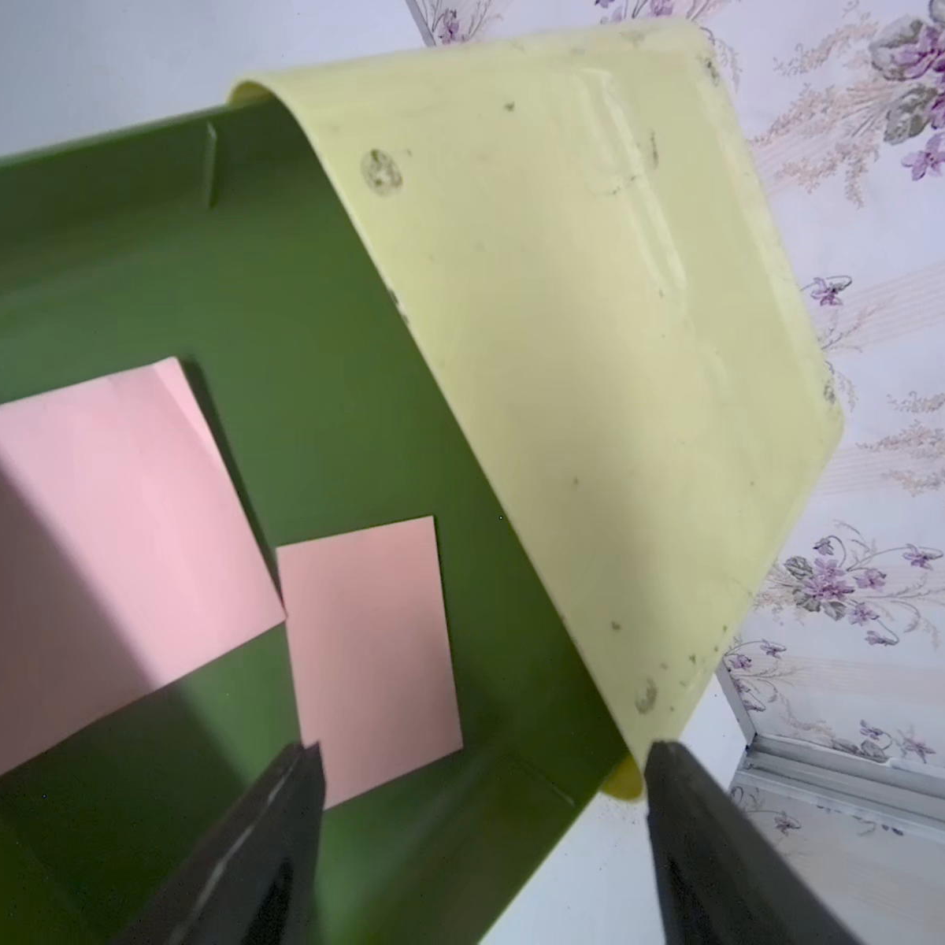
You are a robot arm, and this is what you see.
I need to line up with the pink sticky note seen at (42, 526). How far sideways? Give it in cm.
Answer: 10.9 centimeters to the left
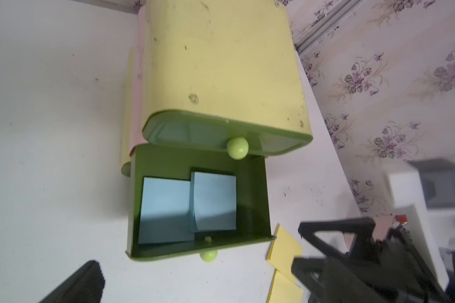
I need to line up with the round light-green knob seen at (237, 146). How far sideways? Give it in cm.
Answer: 2.1 centimeters to the right
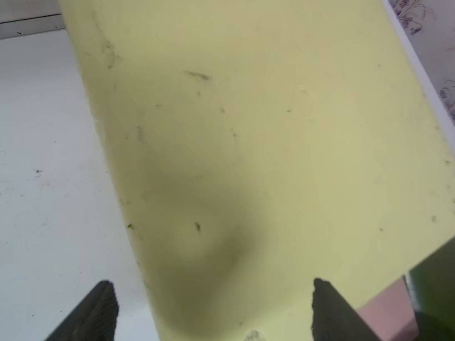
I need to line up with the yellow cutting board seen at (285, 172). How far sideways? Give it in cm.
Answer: 3.0 centimeters to the right
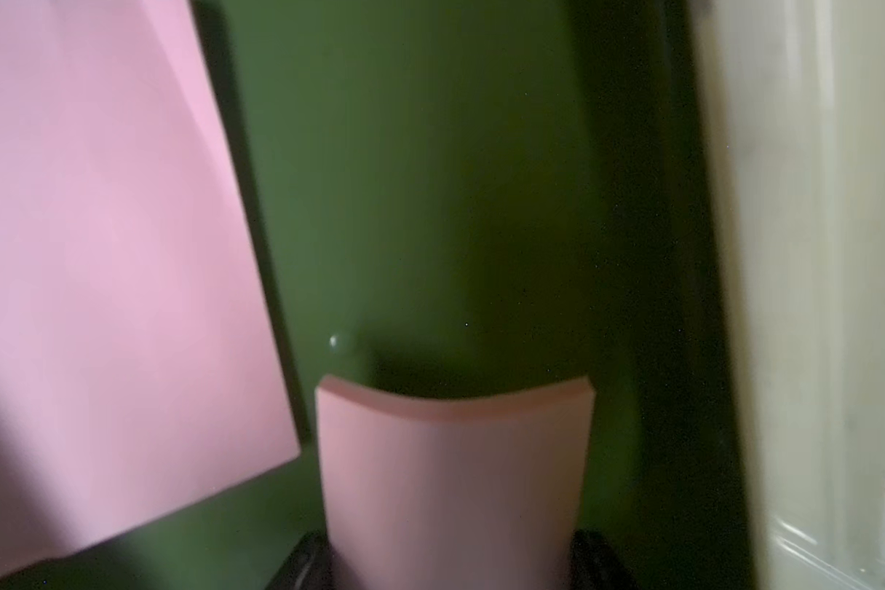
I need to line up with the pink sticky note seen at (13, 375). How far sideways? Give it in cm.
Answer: 6.4 centimeters to the left
